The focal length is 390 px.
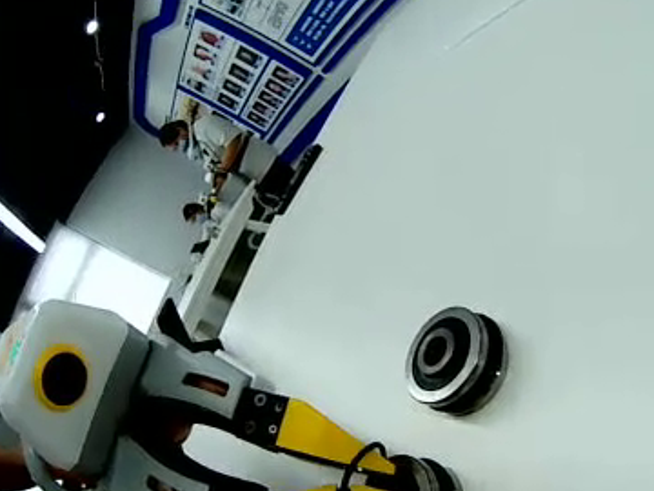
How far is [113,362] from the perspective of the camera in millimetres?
140

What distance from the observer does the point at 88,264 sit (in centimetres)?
384.9

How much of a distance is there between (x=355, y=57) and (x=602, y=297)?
2748 mm

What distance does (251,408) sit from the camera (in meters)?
0.141

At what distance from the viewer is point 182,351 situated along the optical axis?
16.5 centimetres

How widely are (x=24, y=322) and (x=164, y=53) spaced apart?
143.26 inches

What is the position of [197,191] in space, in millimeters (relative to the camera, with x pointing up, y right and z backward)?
(672, -1541, -4411)

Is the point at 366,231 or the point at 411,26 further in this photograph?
the point at 411,26

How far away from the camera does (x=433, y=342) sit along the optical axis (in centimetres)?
14.5

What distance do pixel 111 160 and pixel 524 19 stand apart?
490.1 centimetres

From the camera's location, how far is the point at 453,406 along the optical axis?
127mm

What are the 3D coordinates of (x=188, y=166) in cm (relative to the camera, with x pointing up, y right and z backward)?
(101.9, -171.0, -451.7)

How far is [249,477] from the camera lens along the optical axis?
0.266m

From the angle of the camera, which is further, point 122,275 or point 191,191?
point 191,191

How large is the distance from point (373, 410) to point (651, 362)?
0.139 m

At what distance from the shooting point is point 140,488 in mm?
128

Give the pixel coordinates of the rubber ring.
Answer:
(369,450)

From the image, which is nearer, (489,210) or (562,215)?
(562,215)
